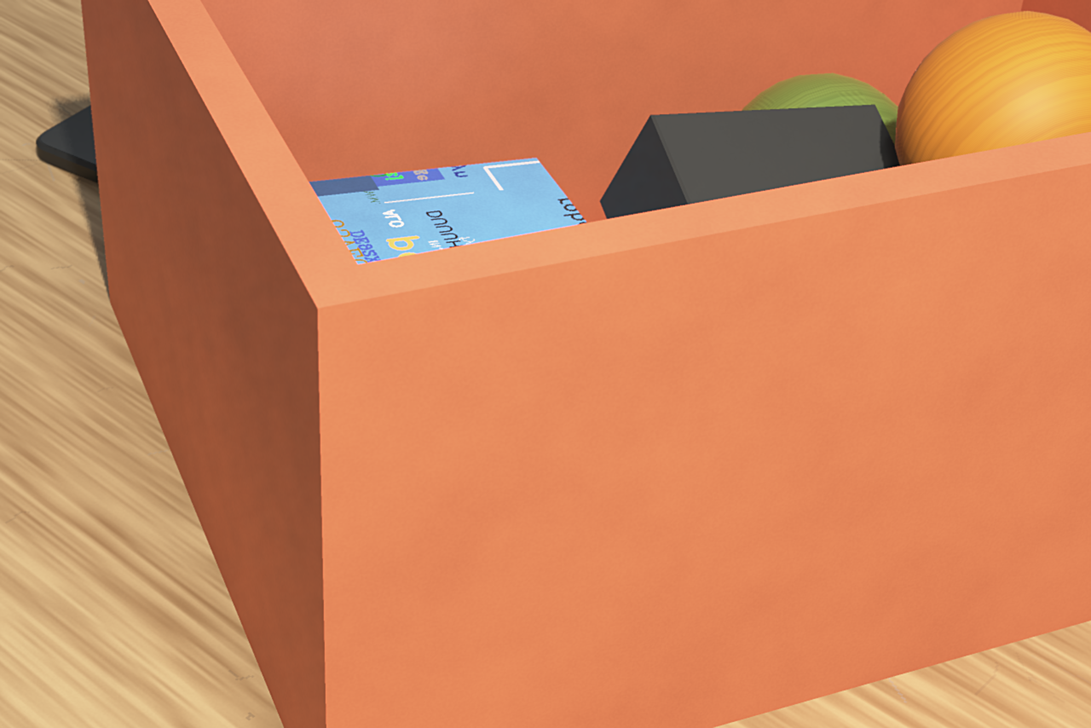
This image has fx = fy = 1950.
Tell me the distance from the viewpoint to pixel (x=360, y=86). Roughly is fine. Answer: Close to 68 centimeters.
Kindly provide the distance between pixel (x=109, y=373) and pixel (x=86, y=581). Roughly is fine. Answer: My estimate is 10 centimeters.
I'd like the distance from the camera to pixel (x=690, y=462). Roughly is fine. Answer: Depth: 49 centimeters.
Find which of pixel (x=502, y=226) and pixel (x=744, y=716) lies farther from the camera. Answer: It's pixel (x=502, y=226).
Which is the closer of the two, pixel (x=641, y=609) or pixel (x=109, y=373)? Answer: Should be pixel (x=641, y=609).
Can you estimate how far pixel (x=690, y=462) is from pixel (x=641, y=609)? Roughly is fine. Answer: Roughly 5 centimeters in a straight line.
